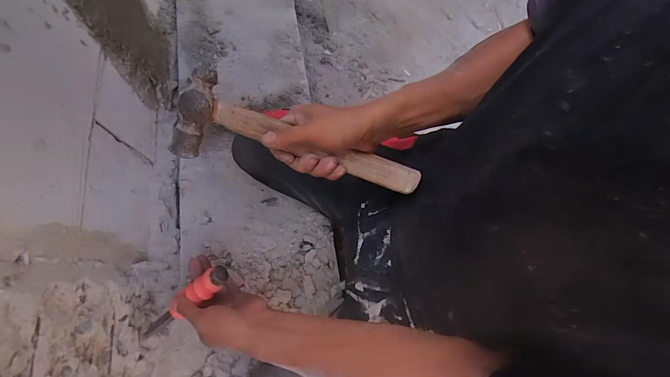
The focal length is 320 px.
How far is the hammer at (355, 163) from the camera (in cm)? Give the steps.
Opposite edges: (190, 77), (413, 192)
Physical size parallel to the image plane ≈ 30.9 cm
Size in the image = √((413 - 190)² + (192 - 77)²) = 251 px
Depth = focal length · physical size / size in the image = 320 · 30.9 / 251 = 39.4 cm
